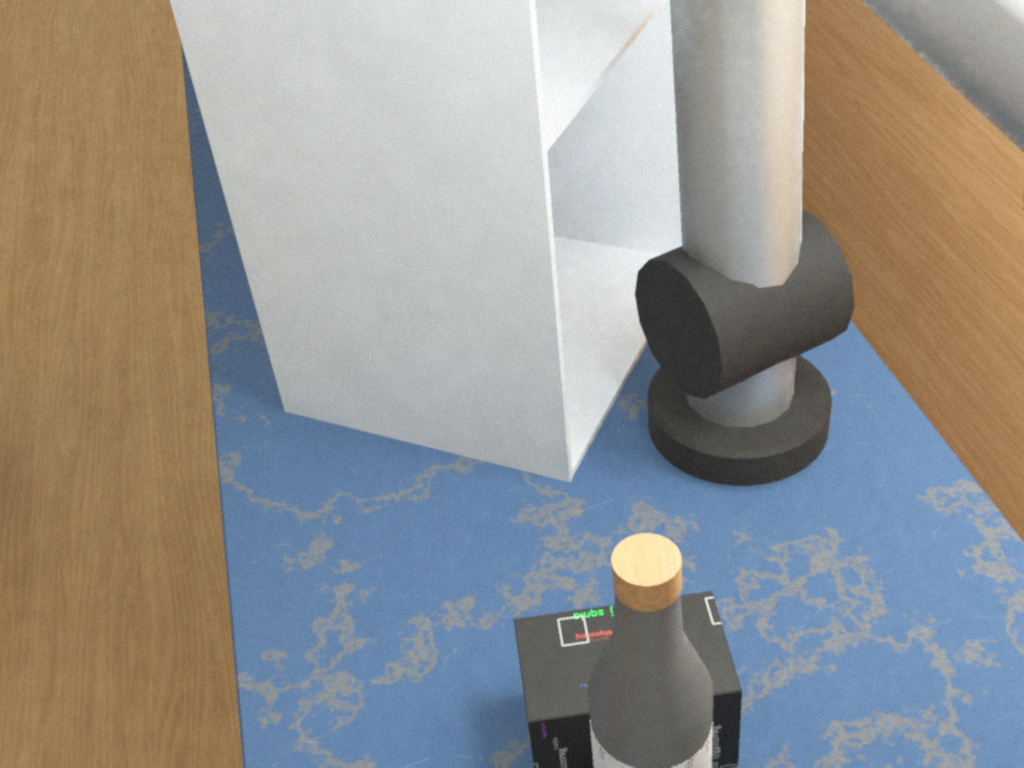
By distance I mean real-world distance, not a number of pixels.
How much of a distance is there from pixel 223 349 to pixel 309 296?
0.661 feet

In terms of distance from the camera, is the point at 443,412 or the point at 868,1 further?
the point at 443,412

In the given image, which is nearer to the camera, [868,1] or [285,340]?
[868,1]

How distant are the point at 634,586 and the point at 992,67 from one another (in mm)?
253

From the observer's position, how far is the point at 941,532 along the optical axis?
0.830m

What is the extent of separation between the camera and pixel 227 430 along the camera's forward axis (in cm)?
97.7

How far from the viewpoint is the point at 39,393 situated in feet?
8.382

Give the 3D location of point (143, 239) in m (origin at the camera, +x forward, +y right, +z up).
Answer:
(2.979, -0.893, 0.350)

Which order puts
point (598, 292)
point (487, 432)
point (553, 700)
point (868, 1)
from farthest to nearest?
point (598, 292) → point (487, 432) → point (553, 700) → point (868, 1)

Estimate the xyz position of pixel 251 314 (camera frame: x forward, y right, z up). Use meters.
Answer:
(1.094, -0.232, 0.062)

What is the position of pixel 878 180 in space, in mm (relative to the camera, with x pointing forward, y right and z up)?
(1363, 406, 226)

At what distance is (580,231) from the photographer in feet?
3.672

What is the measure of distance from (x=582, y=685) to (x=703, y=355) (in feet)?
0.811

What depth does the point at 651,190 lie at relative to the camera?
1059 millimetres

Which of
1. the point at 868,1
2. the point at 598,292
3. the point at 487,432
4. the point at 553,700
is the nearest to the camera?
the point at 868,1

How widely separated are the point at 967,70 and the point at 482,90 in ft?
0.981

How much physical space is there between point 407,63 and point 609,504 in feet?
1.120

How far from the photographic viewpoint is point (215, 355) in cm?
105.3

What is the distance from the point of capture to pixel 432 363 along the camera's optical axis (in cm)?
87.8

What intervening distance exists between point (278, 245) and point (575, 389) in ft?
0.846

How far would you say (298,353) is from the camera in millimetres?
934

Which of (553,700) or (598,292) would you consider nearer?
(553,700)

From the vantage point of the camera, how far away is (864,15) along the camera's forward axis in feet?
4.295
